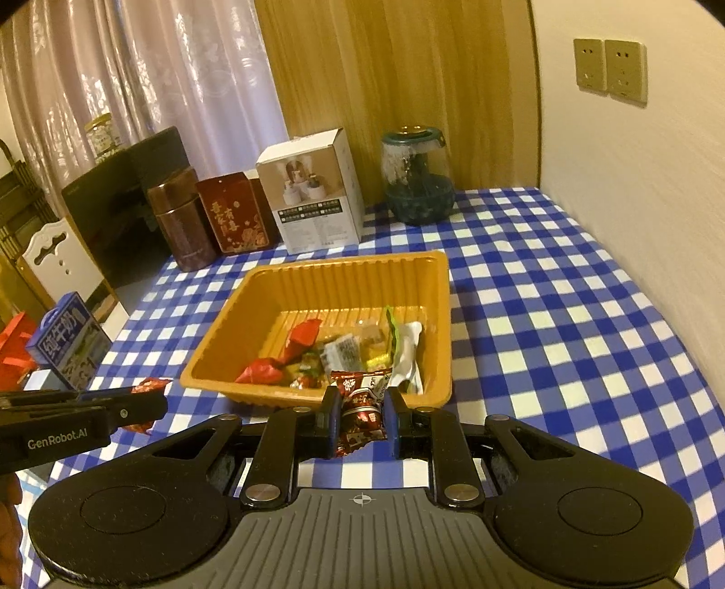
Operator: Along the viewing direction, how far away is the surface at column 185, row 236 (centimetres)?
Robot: Approximately 58.2 cm
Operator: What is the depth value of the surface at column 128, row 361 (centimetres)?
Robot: Approximately 45.1 cm
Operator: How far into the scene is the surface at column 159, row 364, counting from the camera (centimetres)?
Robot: Approximately 43.9 cm
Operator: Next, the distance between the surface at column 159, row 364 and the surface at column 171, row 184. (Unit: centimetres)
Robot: Approximately 33.3 cm
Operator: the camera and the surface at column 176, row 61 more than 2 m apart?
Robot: No
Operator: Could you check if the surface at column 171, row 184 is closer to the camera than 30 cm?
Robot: No
